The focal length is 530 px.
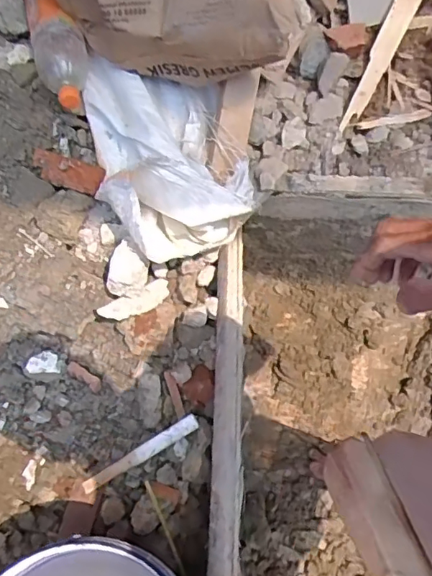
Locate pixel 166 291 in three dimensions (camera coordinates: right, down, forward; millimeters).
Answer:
(-85, 6, 917)

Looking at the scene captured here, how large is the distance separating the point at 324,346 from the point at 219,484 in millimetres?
471

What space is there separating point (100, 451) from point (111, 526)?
0.13 m

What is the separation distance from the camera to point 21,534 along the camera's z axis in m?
0.90

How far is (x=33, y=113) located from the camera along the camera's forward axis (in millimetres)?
868

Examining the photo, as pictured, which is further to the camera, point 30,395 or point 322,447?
point 322,447

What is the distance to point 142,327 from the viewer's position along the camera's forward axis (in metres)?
0.90

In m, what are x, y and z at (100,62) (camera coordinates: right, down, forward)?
(-0.187, -0.365, 0.873)

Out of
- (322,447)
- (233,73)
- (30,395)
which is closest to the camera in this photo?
(233,73)

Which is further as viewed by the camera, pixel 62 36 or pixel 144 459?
pixel 144 459

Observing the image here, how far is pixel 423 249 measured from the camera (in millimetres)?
400

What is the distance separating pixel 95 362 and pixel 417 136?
728 millimetres

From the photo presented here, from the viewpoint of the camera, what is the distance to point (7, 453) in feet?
3.06

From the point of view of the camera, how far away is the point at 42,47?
817 millimetres

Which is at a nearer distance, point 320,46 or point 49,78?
point 49,78

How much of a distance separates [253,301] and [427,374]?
1.322ft

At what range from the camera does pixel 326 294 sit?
121.8 cm

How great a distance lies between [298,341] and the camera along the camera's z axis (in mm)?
1184

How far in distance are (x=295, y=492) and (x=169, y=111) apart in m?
0.76

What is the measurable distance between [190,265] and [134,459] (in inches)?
13.94

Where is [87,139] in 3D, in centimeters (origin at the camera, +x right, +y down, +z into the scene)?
(-21.3, -24.5, 88.6)

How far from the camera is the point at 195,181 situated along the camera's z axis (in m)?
0.82

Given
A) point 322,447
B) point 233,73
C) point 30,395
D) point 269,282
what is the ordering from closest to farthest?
1. point 233,73
2. point 30,395
3. point 322,447
4. point 269,282
